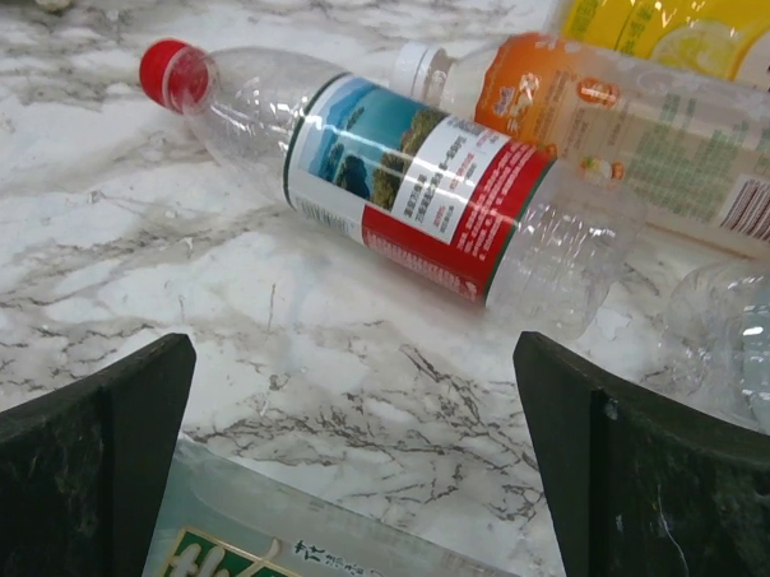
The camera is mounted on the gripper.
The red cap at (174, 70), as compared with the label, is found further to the left in the image.
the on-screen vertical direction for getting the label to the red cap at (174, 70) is up
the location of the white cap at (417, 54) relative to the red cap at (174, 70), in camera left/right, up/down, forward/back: 0.110 m to the right, 0.007 m up and 0.001 m back
